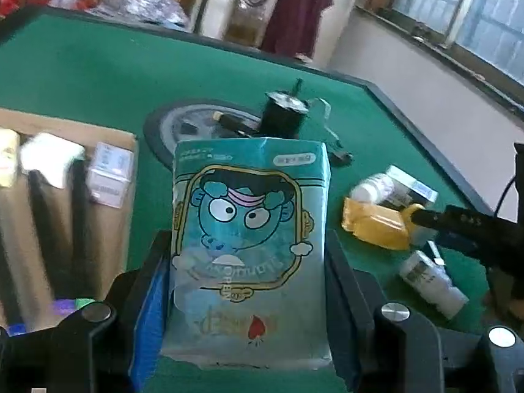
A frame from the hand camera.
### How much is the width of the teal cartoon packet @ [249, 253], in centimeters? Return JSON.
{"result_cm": 4.3}

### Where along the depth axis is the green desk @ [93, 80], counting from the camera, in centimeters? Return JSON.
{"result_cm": 49.2}

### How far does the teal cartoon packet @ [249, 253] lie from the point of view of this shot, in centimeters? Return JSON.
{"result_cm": 10.1}

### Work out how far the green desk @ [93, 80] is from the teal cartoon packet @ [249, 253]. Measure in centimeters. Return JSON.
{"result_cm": 46.0}

